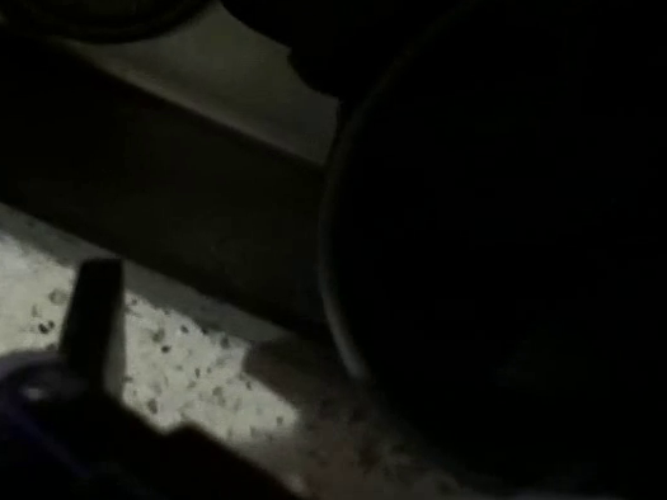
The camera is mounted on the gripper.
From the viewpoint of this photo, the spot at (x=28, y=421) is 106 millimetres away.
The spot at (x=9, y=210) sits 201 millimetres from the camera.
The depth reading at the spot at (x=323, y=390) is 199 millimetres.
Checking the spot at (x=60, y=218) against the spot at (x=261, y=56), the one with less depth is the spot at (x=60, y=218).
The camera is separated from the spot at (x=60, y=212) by 211 millimetres.
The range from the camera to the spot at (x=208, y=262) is 221 millimetres.
